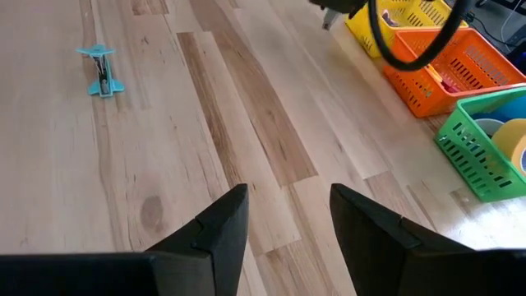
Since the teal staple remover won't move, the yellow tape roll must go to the left in the image to meet it.
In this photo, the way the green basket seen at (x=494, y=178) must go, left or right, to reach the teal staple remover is left.
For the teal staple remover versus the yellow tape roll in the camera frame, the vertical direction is up.
